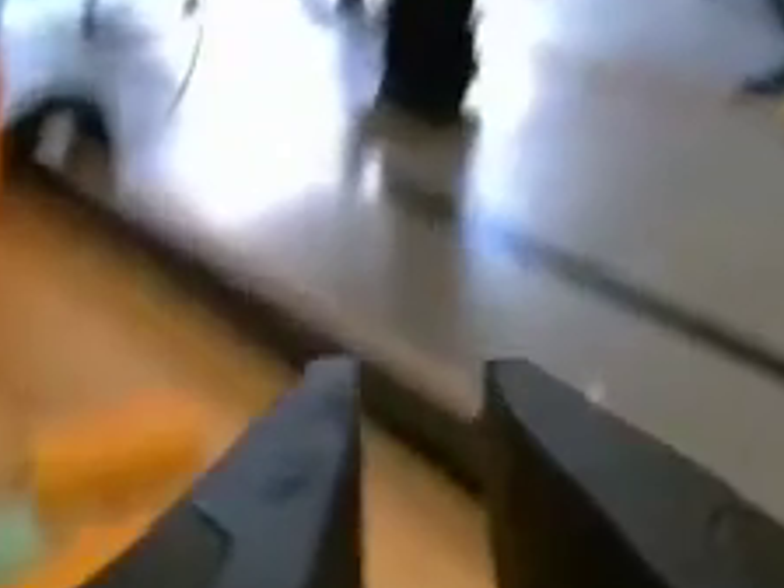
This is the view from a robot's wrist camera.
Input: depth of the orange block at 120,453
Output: Approx. 16 in.
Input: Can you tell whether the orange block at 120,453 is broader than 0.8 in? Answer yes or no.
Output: Yes.
